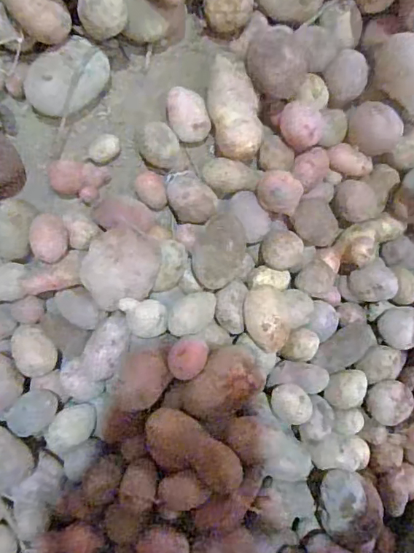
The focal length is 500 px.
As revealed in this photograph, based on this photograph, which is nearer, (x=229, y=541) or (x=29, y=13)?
(x=29, y=13)

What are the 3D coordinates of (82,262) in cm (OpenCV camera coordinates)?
(-10.6, -1.2, 43.5)

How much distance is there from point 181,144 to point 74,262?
0.15 metres

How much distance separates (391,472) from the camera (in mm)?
484

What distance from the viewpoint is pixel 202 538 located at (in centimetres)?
43.8

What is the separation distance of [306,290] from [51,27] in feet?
1.03

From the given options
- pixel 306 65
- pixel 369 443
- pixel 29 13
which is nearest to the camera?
pixel 29 13

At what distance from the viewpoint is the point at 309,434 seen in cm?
44.9

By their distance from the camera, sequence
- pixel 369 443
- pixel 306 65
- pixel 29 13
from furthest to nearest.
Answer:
pixel 369 443, pixel 306 65, pixel 29 13

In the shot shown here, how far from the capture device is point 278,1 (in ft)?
1.43

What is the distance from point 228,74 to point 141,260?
0.18 meters

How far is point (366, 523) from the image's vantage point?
1.425ft

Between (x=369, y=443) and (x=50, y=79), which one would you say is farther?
(x=369, y=443)

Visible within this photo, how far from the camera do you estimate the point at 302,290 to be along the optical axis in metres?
0.48

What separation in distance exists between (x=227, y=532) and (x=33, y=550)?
16.9 cm

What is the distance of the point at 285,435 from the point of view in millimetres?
436

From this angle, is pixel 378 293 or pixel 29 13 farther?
pixel 378 293

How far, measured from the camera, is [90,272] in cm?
43.3

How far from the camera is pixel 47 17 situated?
1.297 ft

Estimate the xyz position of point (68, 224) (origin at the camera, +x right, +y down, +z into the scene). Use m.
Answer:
(-0.119, -0.045, 0.440)

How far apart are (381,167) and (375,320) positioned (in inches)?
6.25

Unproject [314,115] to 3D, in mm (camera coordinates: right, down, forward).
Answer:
(96, -143, 435)

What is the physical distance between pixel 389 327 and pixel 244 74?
0.911ft
